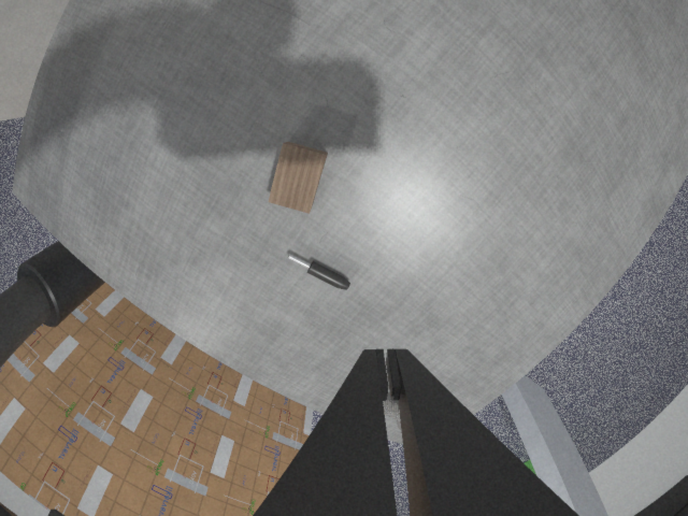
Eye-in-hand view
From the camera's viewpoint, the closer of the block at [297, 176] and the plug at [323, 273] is the block.
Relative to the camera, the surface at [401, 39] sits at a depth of 15.9 centimetres.
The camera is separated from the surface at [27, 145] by 17.4 centimetres.
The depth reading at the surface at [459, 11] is 14.7 centimetres.
